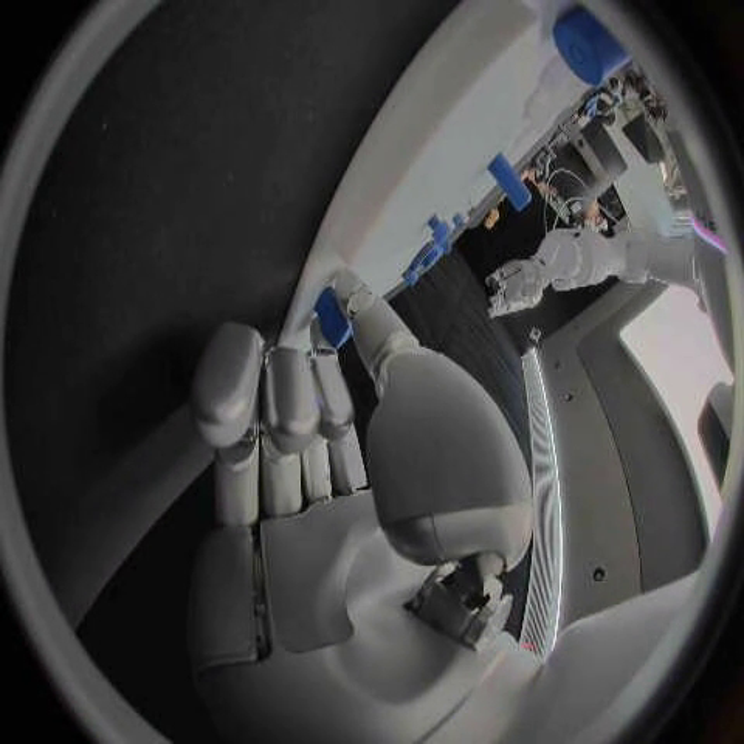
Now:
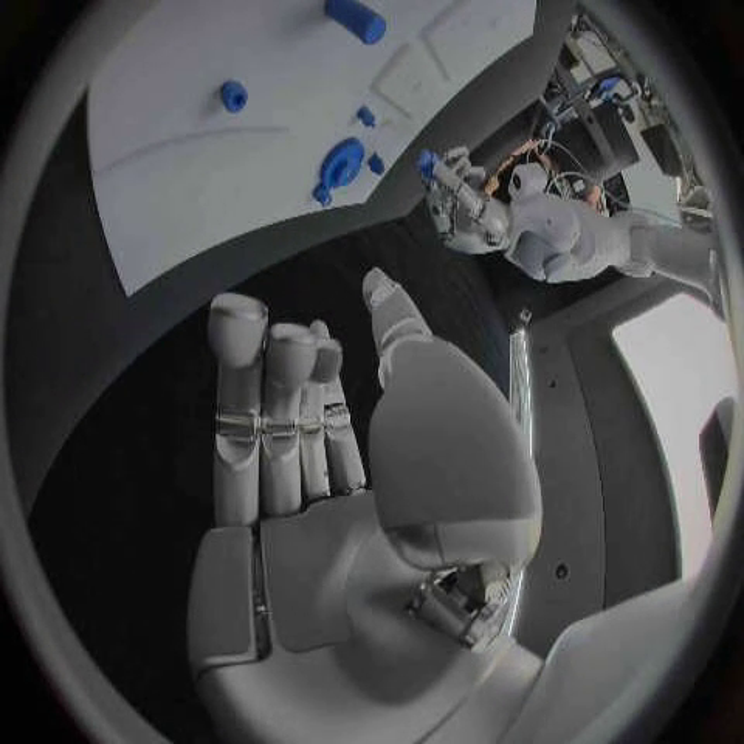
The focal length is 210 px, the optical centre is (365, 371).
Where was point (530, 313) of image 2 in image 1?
[540, 332]
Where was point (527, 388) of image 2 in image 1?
[545, 406]
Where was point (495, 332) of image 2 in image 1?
[507, 355]
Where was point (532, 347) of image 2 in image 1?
[545, 365]
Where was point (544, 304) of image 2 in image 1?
[552, 320]
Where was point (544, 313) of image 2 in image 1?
[553, 329]
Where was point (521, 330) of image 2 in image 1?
[532, 350]
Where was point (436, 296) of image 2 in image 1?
[456, 334]
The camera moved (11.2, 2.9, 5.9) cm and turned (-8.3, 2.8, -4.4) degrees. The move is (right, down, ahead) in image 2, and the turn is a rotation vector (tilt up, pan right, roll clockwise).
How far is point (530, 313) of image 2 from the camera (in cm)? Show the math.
Match in image 1: (540, 332)
Lens distortion: too large to triangulate
Depth by eye ≈ 233.8 cm
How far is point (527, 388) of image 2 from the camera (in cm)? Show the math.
Match in image 1: (545, 406)
Lens distortion: too large to triangulate
Depth by eye ≈ 182.8 cm
